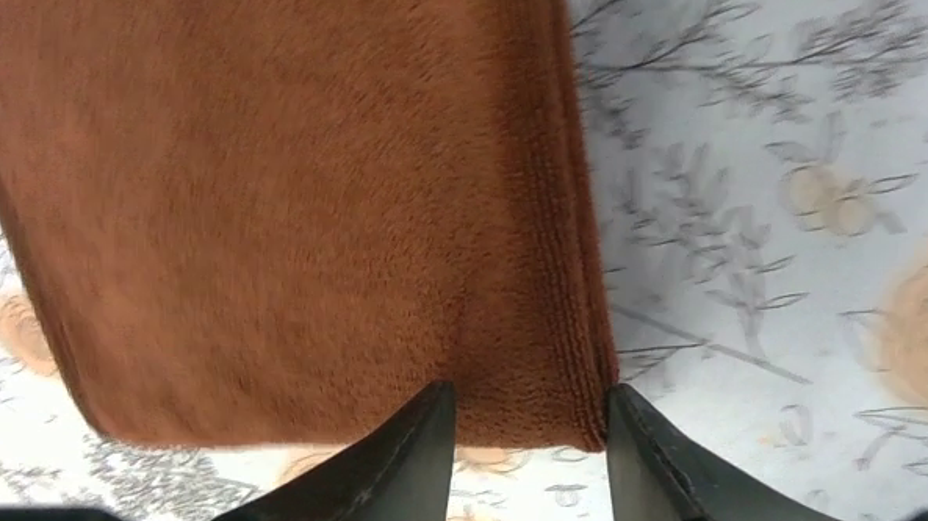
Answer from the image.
Tell me if the tool tip is pointed at the rust-brown towel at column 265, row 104 with no more than 1 inch of miss.
A: No
B: Yes
A: No

How far does the TCP still need to travel forward to reach the level of the rust-brown towel?
A: 2.8 inches
B: 2.0 inches
B: 2.0 inches

